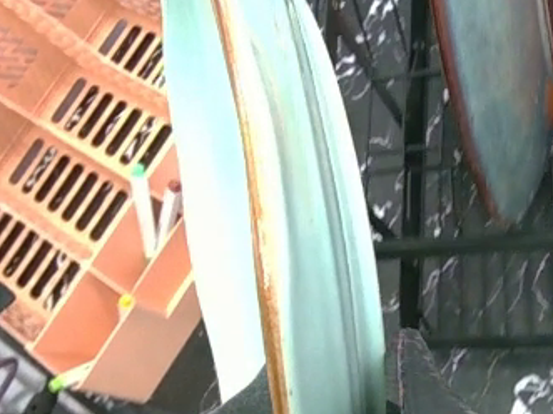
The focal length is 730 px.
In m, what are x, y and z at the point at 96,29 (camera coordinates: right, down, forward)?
(-0.192, -0.193, 0.849)

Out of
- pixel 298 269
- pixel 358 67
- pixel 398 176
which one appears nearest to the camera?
pixel 298 269

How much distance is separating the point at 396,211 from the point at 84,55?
0.367 meters

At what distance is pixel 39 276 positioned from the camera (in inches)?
30.43

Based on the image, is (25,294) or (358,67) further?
(25,294)

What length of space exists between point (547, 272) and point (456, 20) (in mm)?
375

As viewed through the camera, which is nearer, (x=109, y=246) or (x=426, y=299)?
(x=426, y=299)

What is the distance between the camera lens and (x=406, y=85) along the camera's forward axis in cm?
66.0

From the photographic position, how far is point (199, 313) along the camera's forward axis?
2.178 feet

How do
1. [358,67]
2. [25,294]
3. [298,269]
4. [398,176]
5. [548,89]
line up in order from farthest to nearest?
[25,294], [358,67], [398,176], [548,89], [298,269]

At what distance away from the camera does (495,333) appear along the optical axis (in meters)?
0.540

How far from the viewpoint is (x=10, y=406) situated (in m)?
0.649

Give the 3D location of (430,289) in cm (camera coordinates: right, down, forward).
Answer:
(12.7, 6.8, 57.9)

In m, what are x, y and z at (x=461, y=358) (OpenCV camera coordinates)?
(0.145, 0.118, 0.546)

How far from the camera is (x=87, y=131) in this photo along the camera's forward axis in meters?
0.814

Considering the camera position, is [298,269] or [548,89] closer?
[298,269]

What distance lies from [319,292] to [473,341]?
0.473 metres

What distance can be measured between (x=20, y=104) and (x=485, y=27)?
67.8cm

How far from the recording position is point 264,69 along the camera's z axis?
98 mm

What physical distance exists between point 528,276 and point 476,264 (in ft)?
0.143

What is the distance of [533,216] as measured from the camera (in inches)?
22.16

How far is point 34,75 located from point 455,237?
24.13 inches

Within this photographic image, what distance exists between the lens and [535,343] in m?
0.515
